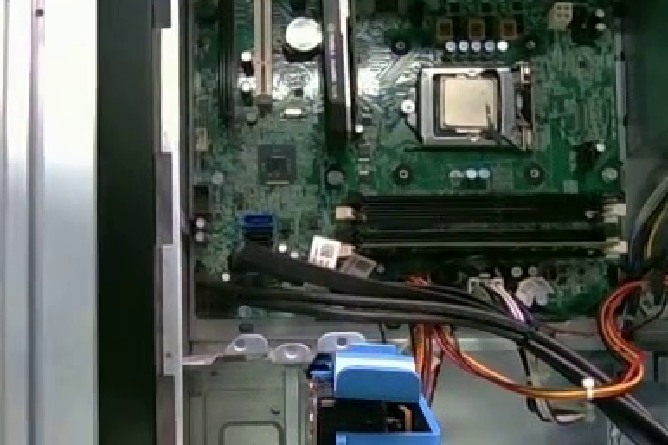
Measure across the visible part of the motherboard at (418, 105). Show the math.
Physical size ≈ 24.5 cm
Edge pixels: (189, 105), (616, 105)
Size in pixels = 616 - 189 = 427 px
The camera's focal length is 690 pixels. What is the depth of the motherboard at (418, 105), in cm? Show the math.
Depth = focal length * physical size / size in pixels = 690 * 24.5 / 427 = 39.6 cm
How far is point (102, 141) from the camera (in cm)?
22.8
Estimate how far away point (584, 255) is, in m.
0.385
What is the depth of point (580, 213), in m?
0.379
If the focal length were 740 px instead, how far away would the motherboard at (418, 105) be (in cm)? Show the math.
Depth = focal length * physical size / size in pixels = 740 * 24.5 / 427 = 42.5 cm
